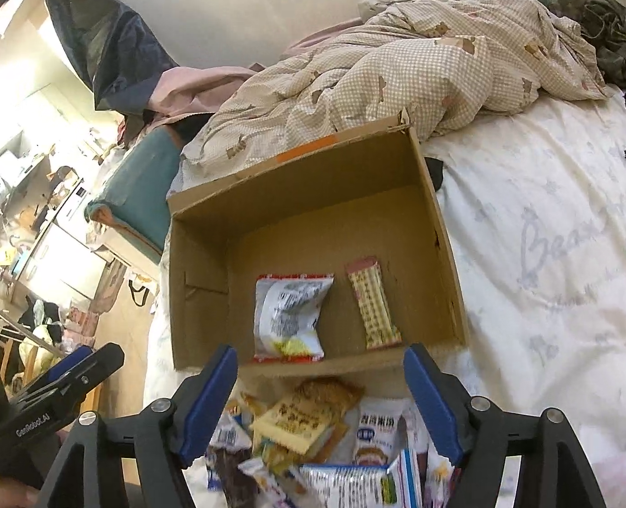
Point x=446, y=332 lies at roughly 9.5 in from the camera.
The range from the camera to point x=543, y=304 is 7.8 in.
The additional distance from the camera to point x=316, y=231, beyond point x=446, y=441, is 10.9 in.
Of point x=524, y=373 and point x=125, y=183, the one sitting further away is point x=125, y=183.
From the lens, point x=522, y=356 is about 7.0 in away.
Measured in 3D, the distance from point x=316, y=231 to point x=524, y=373 is 10.7 in.
The 3D distance between point x=125, y=183 and point x=446, y=332 comes to 28.5 in.
